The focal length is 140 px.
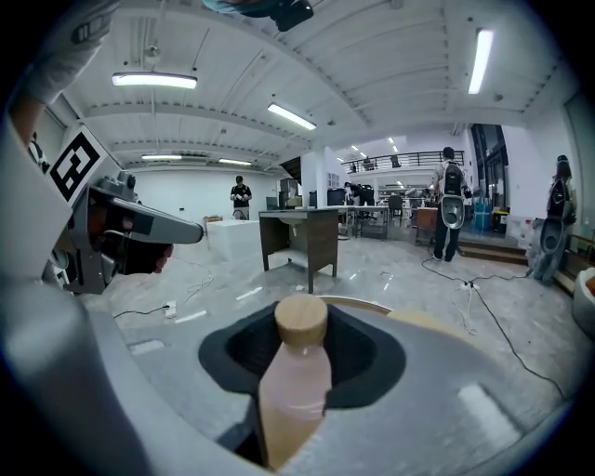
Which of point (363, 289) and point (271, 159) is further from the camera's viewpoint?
point (271, 159)

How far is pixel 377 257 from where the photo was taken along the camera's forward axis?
2.017 m

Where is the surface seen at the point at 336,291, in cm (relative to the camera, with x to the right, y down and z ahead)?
(33.9, 56.3, 126.1)

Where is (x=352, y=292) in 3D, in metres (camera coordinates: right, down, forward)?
(0.493, 0.564, 1.220)

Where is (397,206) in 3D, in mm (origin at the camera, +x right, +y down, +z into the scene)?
(2776, -754, 3512)

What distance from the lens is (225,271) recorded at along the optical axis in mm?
1727

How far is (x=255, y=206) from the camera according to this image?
19.511ft

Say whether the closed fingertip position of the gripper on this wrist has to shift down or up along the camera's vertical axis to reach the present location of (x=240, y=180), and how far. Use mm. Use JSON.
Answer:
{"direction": "up", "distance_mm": 1274}

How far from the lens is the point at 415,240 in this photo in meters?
2.609

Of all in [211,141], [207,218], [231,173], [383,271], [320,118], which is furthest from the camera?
[231,173]

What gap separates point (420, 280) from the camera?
4.033ft

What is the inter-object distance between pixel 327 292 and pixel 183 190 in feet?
18.997

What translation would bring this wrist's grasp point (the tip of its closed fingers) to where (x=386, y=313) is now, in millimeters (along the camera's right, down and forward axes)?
(280, 206, 262)

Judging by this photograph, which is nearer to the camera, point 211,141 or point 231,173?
point 211,141

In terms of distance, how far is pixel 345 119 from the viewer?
2.701 m

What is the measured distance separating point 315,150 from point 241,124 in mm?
2291

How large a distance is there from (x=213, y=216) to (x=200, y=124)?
3336 mm

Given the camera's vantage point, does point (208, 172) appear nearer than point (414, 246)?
No

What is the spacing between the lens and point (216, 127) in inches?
103.84

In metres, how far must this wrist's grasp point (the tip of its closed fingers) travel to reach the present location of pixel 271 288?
1.382

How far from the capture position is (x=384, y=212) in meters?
2.888

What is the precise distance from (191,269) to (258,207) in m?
4.619

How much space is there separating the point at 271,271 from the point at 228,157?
463.8 centimetres

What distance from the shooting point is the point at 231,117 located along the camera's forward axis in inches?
90.65

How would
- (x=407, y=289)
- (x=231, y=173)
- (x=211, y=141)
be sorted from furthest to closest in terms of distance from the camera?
(x=231, y=173)
(x=211, y=141)
(x=407, y=289)

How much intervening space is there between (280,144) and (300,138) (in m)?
0.733

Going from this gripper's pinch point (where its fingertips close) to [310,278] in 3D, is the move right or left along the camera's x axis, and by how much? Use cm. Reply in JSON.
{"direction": "right", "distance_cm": 8.9}
